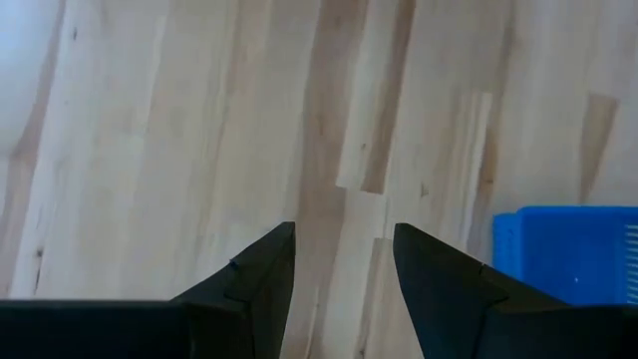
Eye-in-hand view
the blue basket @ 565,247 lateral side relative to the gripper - right
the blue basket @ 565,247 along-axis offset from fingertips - 7 inches
